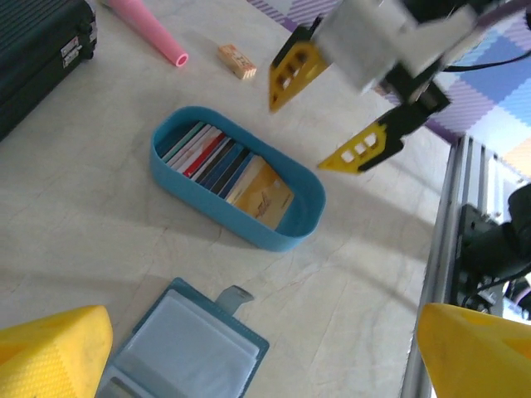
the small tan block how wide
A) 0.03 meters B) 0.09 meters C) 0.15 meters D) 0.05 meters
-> A)
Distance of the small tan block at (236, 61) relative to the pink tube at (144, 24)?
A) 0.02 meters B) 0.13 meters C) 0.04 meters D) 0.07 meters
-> B)
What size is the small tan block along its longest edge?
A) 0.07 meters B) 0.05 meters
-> A)
